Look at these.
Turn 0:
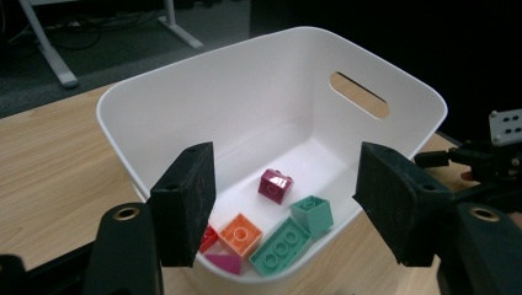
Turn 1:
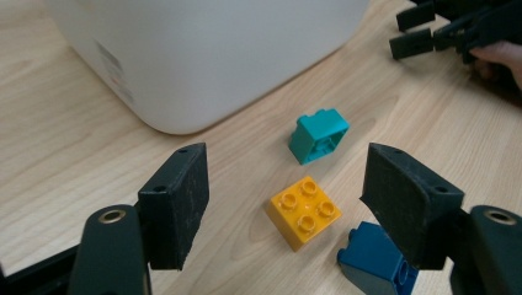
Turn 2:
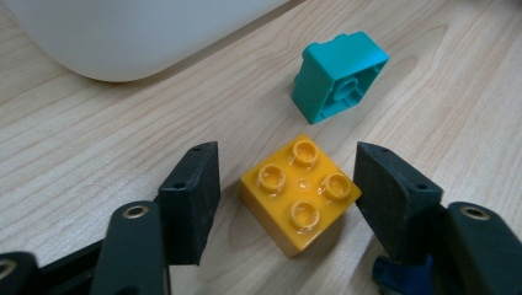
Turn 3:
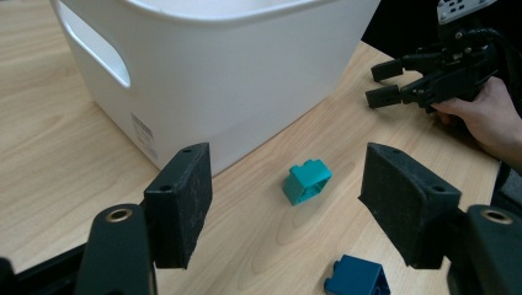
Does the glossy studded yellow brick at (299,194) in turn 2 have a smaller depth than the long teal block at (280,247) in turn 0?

yes

